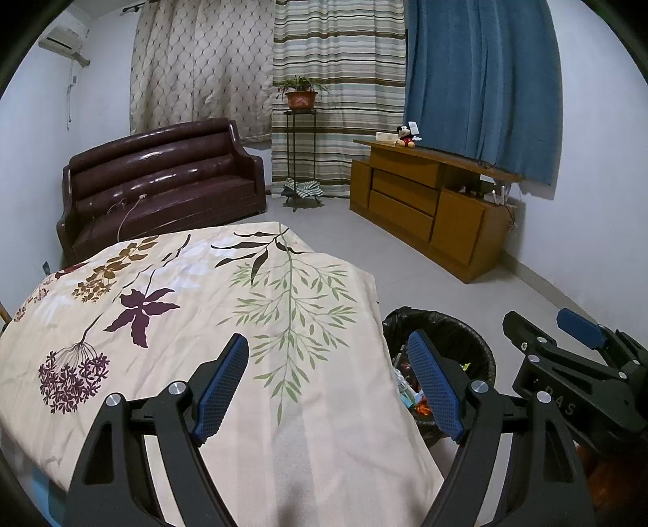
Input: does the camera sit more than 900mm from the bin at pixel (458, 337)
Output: No.
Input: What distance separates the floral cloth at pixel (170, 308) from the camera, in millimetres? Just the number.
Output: 297
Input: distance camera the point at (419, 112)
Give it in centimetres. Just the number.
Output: 172
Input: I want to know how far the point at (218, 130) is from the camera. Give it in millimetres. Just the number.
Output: 2079
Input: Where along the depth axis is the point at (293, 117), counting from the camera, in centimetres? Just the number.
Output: 194
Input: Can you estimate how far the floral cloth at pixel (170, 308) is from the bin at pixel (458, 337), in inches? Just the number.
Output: 20
